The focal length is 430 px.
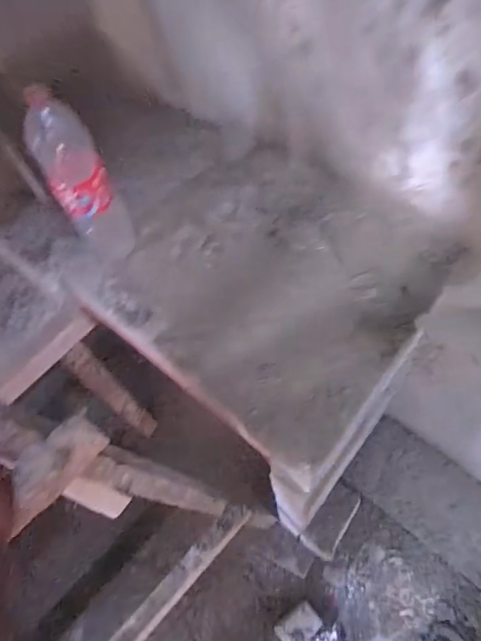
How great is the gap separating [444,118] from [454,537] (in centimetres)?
126.8

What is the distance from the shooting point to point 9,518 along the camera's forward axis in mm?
475

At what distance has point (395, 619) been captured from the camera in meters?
1.289

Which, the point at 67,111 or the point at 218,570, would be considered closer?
the point at 67,111

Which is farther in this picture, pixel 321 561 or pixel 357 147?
pixel 321 561

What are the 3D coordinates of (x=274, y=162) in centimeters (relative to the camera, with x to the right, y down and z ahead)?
(7.4, -34.0, 92.1)

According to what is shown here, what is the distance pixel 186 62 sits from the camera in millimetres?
930

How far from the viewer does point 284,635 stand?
1.292m

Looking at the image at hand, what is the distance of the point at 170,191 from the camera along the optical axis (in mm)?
950

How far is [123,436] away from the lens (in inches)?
60.68

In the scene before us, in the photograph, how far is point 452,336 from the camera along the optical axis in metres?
0.978

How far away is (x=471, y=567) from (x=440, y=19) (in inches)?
56.99

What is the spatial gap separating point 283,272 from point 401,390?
0.783 m

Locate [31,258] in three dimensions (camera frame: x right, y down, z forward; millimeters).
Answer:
(-446, -134, 938)

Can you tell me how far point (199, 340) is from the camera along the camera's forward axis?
0.748 m

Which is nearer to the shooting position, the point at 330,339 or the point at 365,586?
the point at 330,339

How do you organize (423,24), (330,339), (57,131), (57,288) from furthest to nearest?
(57,288), (330,339), (57,131), (423,24)

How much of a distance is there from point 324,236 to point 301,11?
14.26 inches

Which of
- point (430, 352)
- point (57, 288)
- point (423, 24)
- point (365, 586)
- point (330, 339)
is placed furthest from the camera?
point (365, 586)

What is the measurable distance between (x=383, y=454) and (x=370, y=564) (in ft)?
1.099

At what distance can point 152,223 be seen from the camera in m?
0.921

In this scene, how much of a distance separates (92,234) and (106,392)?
2.413 ft

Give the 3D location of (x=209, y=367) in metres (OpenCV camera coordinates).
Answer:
(-0.053, 0.079, 0.742)
